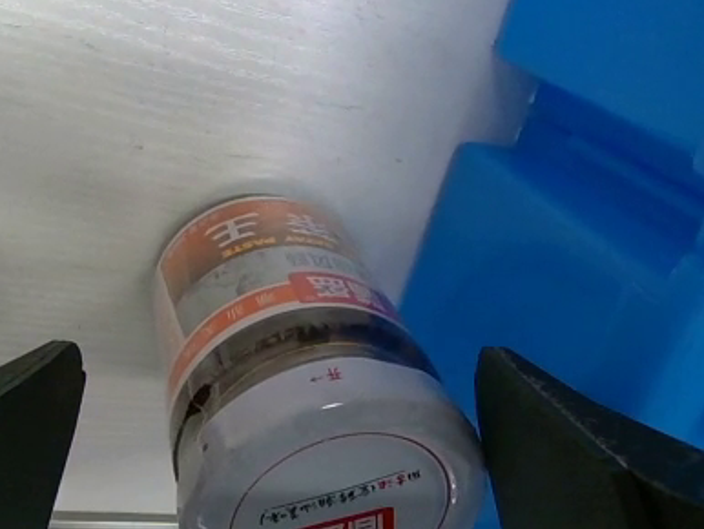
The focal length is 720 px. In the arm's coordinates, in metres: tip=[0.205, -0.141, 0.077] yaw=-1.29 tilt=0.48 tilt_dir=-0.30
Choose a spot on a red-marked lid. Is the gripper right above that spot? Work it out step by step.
Red-marked lid: pixel (325, 467)
Where the gripper would land: (274, 361)
Offset right in the picture ≈ 0.002 m
Offset up in the picture ≈ -0.004 m
Picture right, in the arm's axes = (cos(yaw), sin(yaw)) = (cos(-1.29), sin(-1.29)) = (0.277, -0.961)
Picture up, in the arm's axes = (-sin(yaw), cos(yaw)) = (0.961, 0.277)
Move = offset right × picture right + offset up × picture up = 0.002 × (0.277, -0.961) + (-0.004) × (0.961, 0.277) = (-0.003, -0.003) m
Target = tip + move = (0.205, -0.141) + (-0.003, -0.003) = (0.202, -0.144) m
Distance to move = √((-0.003)² + (-0.003)²) = 0.004 m
Lined up (within 0.02 m)? 0.004 < 0.02, so yes
